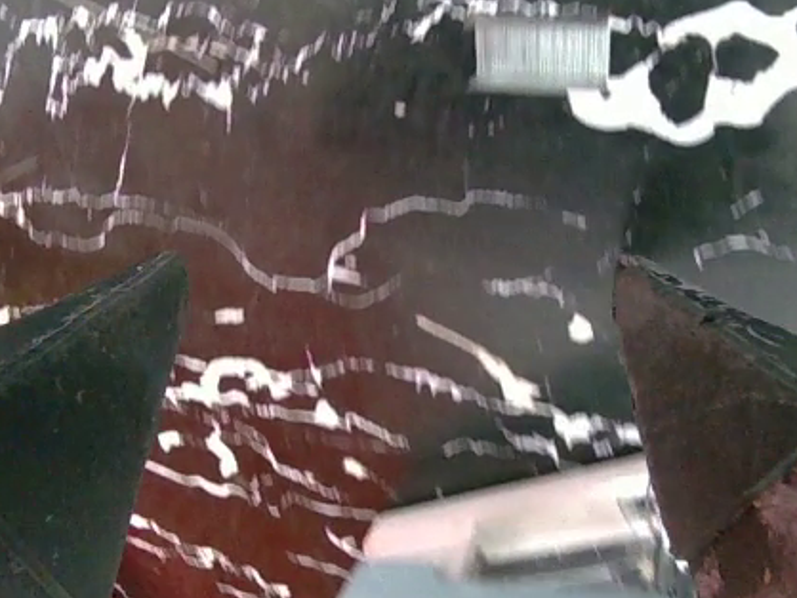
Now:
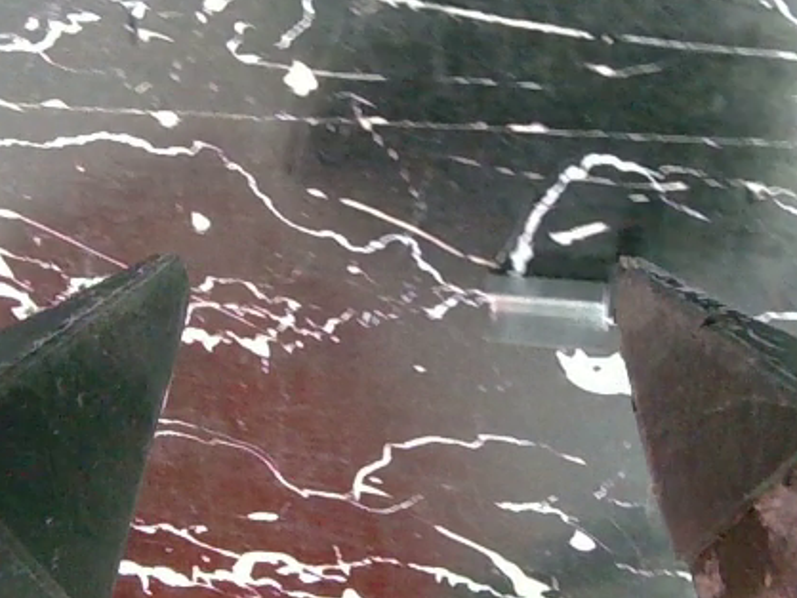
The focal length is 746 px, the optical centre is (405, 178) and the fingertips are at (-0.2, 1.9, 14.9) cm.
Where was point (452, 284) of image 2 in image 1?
out of view
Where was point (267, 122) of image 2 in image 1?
out of view
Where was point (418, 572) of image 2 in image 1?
[396, 379]
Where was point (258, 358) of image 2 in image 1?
[219, 113]
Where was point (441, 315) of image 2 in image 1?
[423, 35]
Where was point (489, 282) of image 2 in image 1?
out of view
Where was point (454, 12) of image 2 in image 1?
out of view
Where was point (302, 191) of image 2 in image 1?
out of view
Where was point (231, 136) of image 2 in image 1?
out of view
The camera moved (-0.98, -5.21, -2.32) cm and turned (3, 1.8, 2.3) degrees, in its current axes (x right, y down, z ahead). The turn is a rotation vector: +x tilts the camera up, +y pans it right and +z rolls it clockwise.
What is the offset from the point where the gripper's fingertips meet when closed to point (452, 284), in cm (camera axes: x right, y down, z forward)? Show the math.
Same point in image 1: out of view, so can't triangulate
Estimated depth: about 16.6 cm
Right of the camera = (x - centre x) * depth / focal length = (452 - 405) * 16.6 / 746 = 1.0 cm
Down from the camera = (y - centre y) * depth / focal length = (284 - 178) * 16.6 / 746 = 2.4 cm
From the fingertips = (right, down, depth) - fingertips = (1.0, 2.4, 16.6) - (-0.2, 1.9, 14.9) = (1.2, 0.5, 1.7) cm
If I closed now, would that point be between the fingertips? maybe
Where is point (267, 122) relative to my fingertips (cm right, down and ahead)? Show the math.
Same point in image 1: out of view, so can't triangulate
Estimated depth: about 16.1 cm
Right of the camera = (x - centre x) * depth / focal length = (267 - 405) * 16.1 / 746 = -3.0 cm
Down from the camera = (y - centre y) * depth / focal length = (122 - 178) * 16.1 / 746 = -1.2 cm
From the fingertips = (right, down, depth) - fingertips = (-3.0, -1.2, 16.1) - (-0.2, 1.9, 14.9) = (-2.8, -3.1, 1.2) cm
If I closed now, would that point be between the fingertips? no
